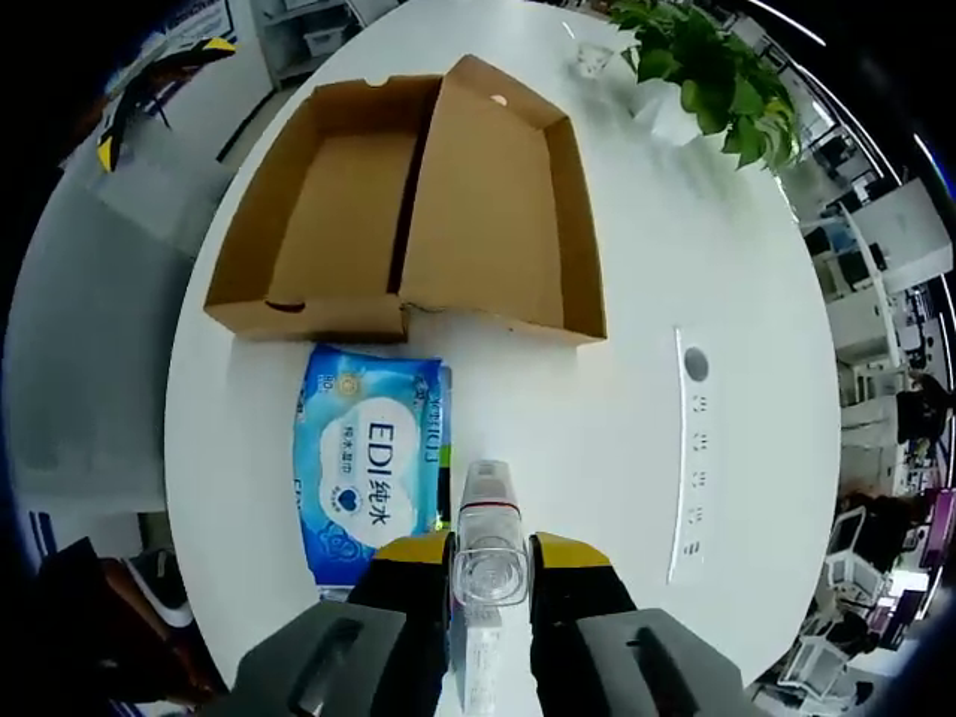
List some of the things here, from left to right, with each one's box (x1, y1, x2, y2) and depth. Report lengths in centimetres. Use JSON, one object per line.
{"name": "open cardboard box", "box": [206, 55, 606, 342], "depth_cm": 21.1}
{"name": "blue wet wipes pack", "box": [293, 345, 442, 587], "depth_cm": 20.7}
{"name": "small clear cup", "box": [453, 547, 529, 606], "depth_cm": 9.4}
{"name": "white power strip", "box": [668, 327, 718, 584], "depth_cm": 28.6}

